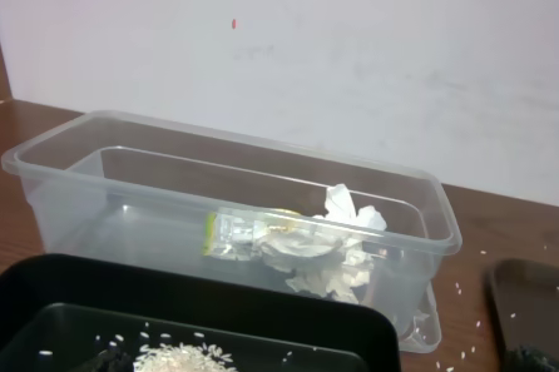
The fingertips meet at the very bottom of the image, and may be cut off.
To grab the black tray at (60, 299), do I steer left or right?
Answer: left
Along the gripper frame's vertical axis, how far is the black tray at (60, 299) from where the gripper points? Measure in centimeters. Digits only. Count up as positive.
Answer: -11.0
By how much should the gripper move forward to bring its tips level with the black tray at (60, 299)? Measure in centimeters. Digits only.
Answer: 17.4
